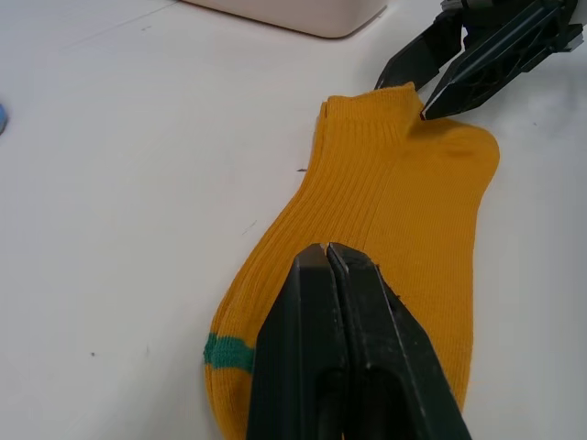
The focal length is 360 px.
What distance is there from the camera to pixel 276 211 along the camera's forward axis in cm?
16.7

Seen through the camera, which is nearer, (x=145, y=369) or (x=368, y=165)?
(x=145, y=369)

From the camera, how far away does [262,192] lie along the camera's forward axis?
17.8 cm

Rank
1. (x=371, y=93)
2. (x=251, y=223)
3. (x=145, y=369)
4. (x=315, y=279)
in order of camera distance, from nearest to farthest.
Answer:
1. (x=315, y=279)
2. (x=145, y=369)
3. (x=251, y=223)
4. (x=371, y=93)

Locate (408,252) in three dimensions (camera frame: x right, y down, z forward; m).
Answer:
(0.044, 0.014, 0.139)

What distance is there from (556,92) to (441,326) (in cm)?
23.8

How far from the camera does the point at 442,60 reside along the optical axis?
237 mm

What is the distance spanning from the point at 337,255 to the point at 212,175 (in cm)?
12.0

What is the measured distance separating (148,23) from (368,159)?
0.277 meters

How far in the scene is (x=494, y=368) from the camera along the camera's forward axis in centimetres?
12.2

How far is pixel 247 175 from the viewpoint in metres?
0.186

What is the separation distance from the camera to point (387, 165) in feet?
0.584

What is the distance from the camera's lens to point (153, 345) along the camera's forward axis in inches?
4.83

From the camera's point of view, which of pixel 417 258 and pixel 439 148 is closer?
pixel 417 258

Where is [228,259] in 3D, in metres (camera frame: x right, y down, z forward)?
(-0.026, 0.017, 0.147)

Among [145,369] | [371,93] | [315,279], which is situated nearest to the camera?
[315,279]

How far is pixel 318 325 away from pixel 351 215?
0.094 meters

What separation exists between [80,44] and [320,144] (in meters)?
0.239

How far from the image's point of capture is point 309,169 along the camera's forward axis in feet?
0.594

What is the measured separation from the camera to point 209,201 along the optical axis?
6.81 inches

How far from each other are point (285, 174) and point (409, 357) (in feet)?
0.453

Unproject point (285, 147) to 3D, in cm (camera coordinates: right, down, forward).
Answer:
(-0.4, -3.9, 20.5)

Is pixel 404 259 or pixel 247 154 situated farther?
pixel 247 154
